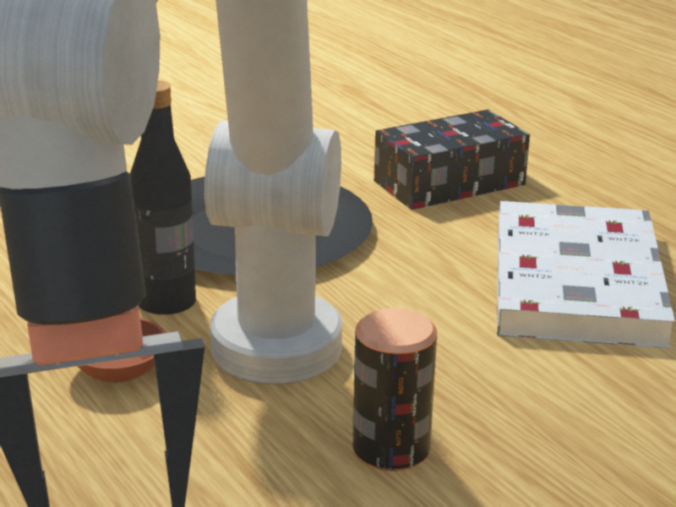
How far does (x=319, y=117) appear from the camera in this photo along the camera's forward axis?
1731mm

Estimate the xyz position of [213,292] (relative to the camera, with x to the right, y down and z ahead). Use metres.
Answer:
(-0.129, 0.041, 1.298)

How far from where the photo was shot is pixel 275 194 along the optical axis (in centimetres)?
107.2

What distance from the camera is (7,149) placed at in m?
0.685

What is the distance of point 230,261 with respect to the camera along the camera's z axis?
1.338 m

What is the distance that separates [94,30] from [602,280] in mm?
748

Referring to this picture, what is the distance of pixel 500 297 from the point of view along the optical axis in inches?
48.68

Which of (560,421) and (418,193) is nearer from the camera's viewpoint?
(560,421)

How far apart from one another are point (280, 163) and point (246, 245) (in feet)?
0.311

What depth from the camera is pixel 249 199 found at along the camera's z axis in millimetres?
1078

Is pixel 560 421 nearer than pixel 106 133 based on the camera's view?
No

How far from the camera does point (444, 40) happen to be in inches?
80.25

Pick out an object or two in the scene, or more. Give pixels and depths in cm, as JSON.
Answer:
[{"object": "book", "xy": [580, 275], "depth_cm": 127.7}, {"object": "box", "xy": [450, 158], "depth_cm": 147.1}]

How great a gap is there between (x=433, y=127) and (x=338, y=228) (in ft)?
0.674

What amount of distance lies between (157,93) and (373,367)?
351 mm

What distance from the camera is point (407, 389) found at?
3.274ft

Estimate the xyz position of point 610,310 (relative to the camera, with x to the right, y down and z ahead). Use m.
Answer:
(0.264, 0.055, 1.216)

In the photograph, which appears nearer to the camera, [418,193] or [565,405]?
[565,405]
